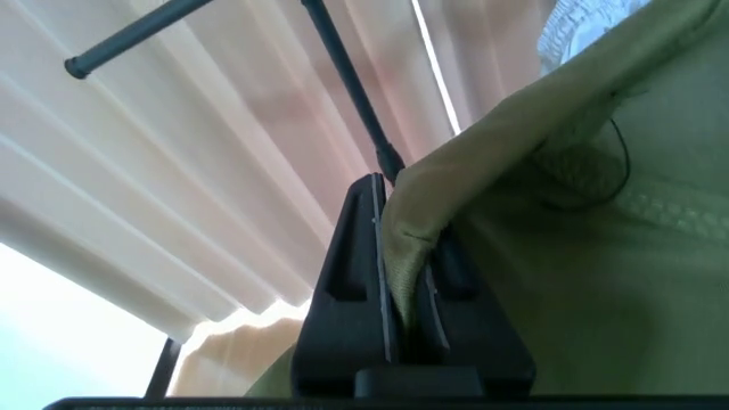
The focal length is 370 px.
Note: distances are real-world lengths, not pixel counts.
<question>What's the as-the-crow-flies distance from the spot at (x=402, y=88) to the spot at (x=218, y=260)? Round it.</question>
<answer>86 cm.</answer>
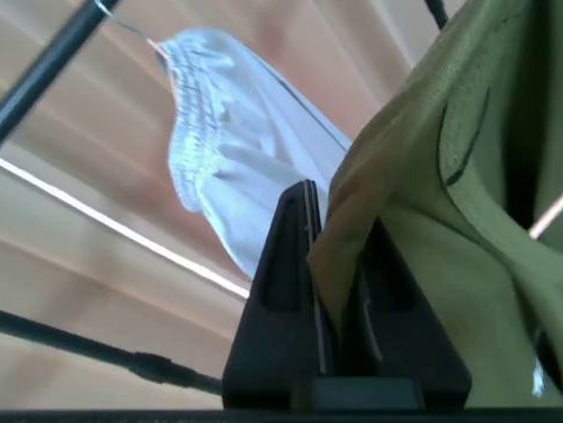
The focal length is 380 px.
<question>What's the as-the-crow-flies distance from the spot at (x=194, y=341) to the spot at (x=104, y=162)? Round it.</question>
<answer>47 cm.</answer>
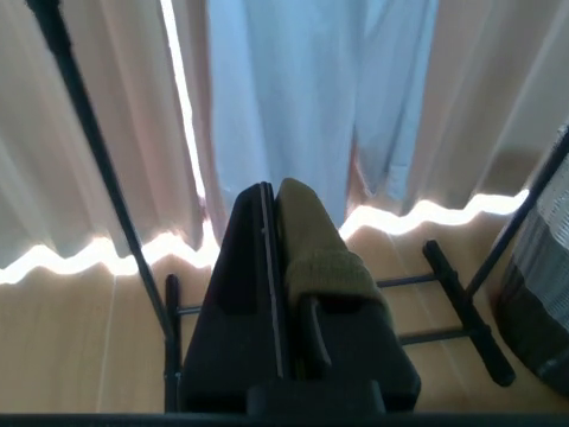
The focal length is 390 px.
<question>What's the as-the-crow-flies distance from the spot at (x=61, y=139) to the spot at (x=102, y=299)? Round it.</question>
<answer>45 cm.</answer>
